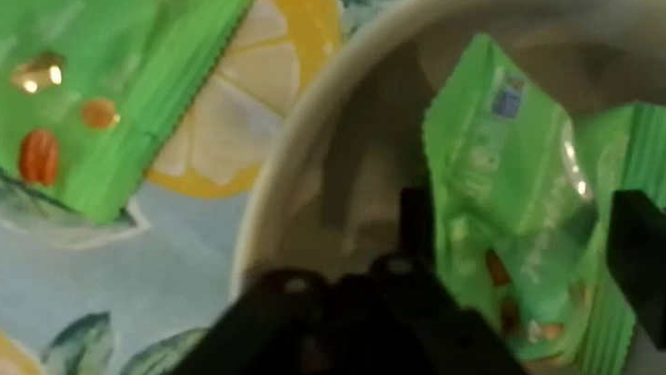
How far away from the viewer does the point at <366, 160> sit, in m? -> approx. 0.188 meters
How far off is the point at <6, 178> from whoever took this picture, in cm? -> approx. 18.1 centimeters
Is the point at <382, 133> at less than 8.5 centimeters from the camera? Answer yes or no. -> no
